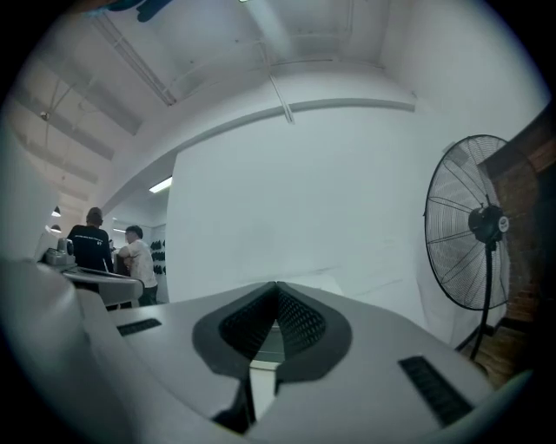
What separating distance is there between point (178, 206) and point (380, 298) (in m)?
1.351

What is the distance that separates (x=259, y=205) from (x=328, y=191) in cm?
37.6

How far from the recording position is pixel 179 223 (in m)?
0.784

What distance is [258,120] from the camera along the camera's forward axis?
0.859 meters

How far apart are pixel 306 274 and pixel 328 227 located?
0.248 metres

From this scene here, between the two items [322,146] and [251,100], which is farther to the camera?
[251,100]

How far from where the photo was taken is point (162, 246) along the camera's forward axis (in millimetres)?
3069

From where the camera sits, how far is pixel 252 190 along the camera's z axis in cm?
72.8

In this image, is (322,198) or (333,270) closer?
(333,270)

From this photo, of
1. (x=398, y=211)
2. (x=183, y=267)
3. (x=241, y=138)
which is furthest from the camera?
(x=241, y=138)

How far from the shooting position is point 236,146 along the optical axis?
0.830 metres

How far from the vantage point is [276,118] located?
32.75 inches

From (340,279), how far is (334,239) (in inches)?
7.52

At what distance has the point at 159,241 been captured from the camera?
3.140m

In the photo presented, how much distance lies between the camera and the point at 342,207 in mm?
617

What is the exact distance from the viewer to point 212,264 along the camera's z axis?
0.677m

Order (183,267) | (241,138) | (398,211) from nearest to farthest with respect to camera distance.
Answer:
(398,211) → (183,267) → (241,138)

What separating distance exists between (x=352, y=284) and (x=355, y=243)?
0.652 ft

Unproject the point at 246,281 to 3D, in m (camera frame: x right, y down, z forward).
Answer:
(-0.163, 0.313, 0.623)

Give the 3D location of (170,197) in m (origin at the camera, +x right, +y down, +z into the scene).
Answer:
(-0.848, -0.181, 0.857)

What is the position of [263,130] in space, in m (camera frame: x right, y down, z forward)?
(-0.104, -0.638, 0.822)

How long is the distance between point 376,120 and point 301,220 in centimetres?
96.9

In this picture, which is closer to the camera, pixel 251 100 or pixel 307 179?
pixel 307 179
